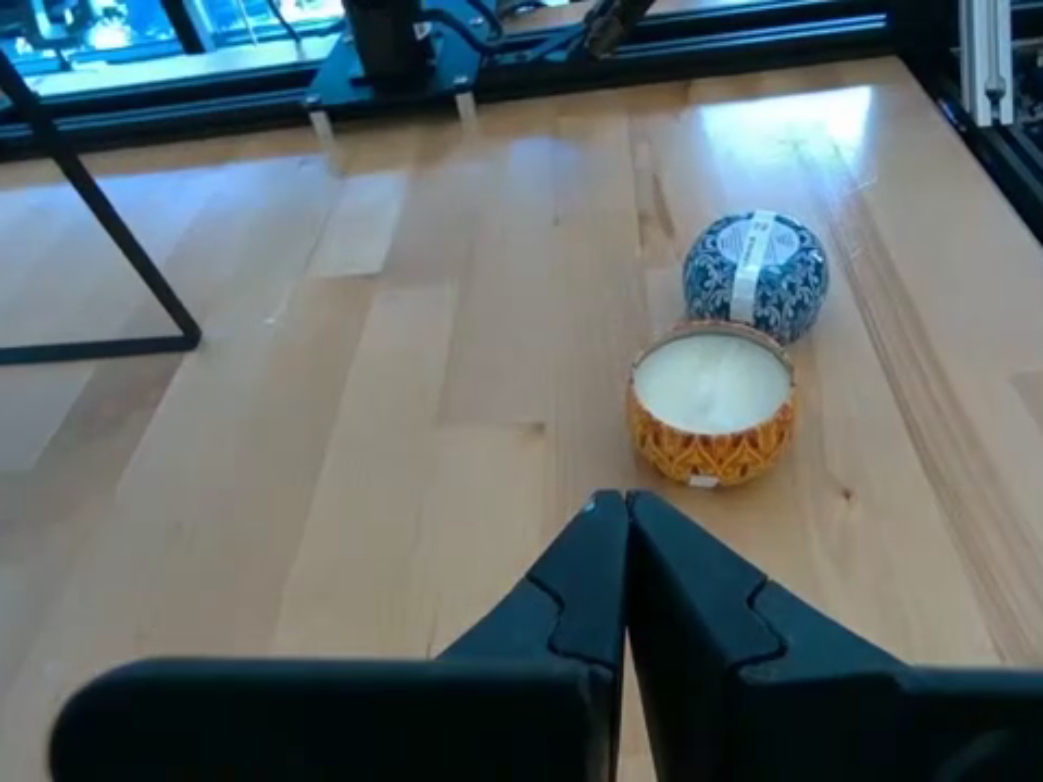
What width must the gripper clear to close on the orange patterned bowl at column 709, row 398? 5.9 centimeters.
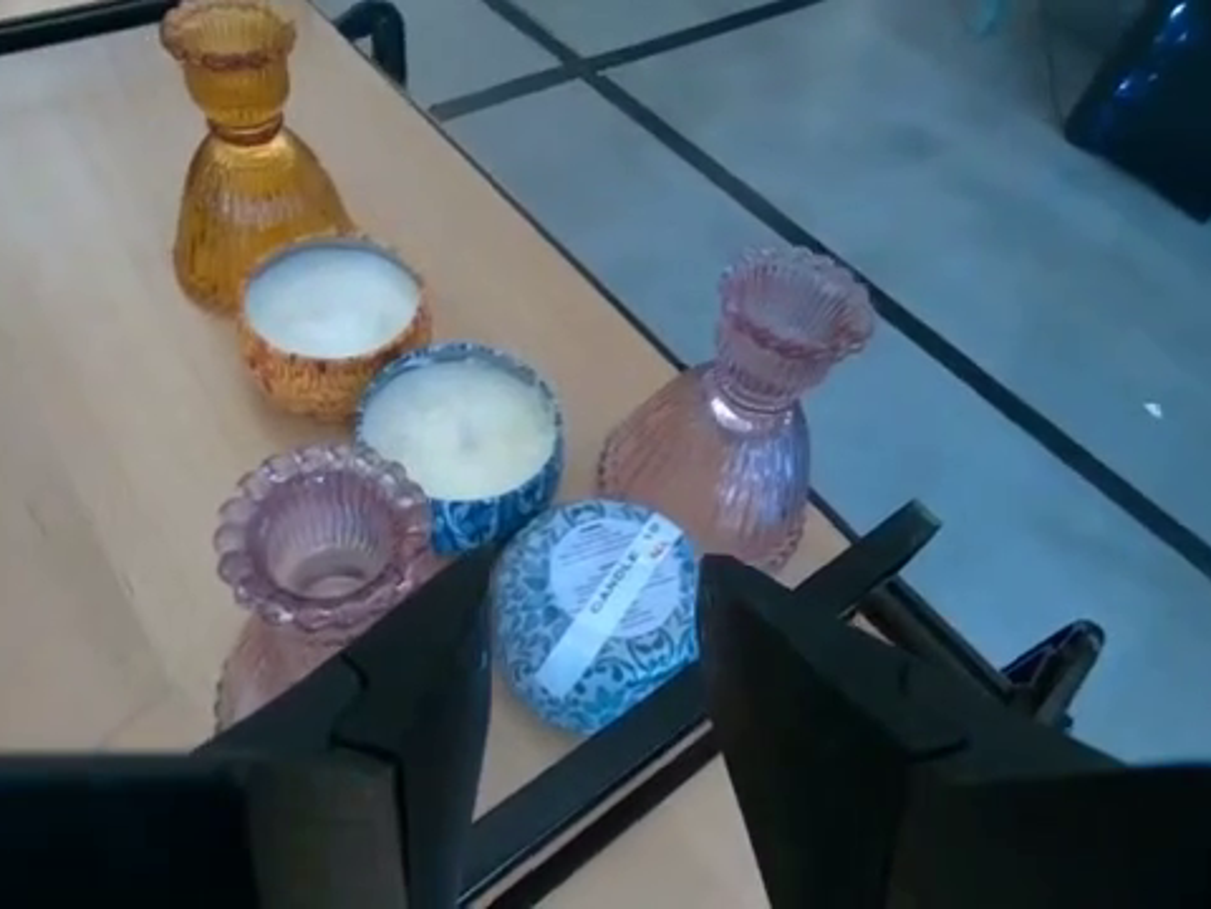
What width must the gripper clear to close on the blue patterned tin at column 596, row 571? 5.9 centimeters.
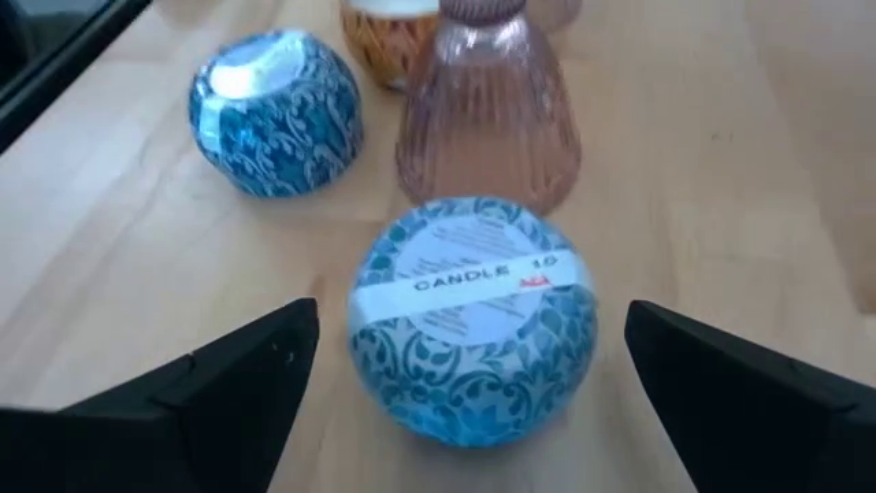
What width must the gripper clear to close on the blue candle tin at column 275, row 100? 5.7 centimeters.
